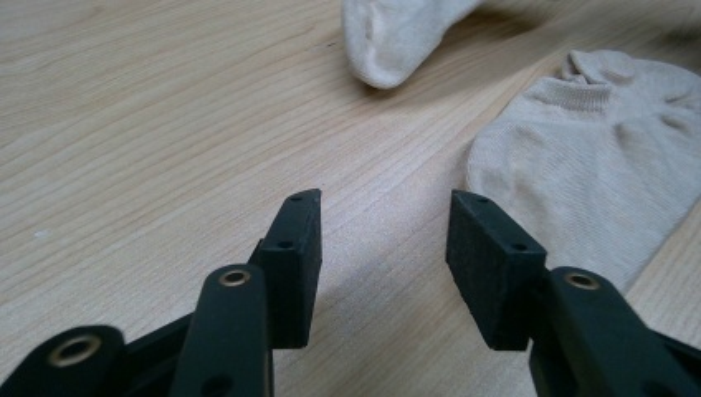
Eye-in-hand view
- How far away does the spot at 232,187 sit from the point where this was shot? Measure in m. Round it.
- About 0.15 metres from the camera.
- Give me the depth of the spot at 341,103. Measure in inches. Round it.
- Around 7 inches.
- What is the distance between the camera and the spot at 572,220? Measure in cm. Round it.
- It's about 13 centimetres away.
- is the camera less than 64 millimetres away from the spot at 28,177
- No
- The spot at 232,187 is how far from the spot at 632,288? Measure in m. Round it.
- Roughly 0.15 metres.
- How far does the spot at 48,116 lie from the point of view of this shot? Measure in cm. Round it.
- 16 centimetres or so.
